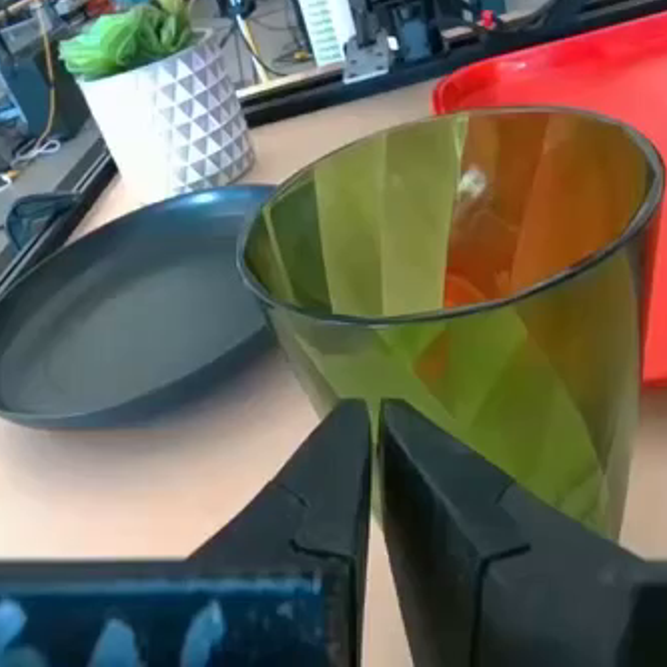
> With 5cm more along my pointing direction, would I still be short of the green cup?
yes
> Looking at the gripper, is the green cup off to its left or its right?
right
